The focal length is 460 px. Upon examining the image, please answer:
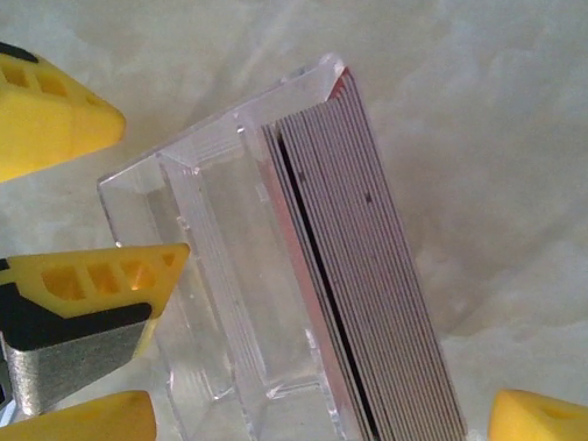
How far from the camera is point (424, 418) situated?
0.097 metres

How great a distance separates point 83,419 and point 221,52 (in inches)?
6.10

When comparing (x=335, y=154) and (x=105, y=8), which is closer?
(x=335, y=154)

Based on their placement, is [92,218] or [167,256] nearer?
[167,256]

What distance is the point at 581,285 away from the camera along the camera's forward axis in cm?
15.2

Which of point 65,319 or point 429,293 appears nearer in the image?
point 65,319

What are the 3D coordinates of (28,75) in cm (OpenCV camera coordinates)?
(-9.2, -5.0, 16.5)

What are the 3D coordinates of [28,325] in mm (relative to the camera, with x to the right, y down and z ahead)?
(-63, 25, 111)

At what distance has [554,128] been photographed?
151 millimetres

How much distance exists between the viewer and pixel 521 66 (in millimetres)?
153

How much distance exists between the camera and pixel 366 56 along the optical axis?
0.173m

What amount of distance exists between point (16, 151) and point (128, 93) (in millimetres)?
57

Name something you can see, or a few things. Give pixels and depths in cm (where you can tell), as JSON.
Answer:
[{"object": "clear stand", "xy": [225, 305]}, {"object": "stacked credit cards", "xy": [372, 294], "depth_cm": 9.8}]

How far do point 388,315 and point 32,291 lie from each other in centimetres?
8.8

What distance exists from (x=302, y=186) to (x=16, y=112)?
0.117 meters

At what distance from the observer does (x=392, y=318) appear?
0.097m

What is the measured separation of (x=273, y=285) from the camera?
195 millimetres

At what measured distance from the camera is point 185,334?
0.214m
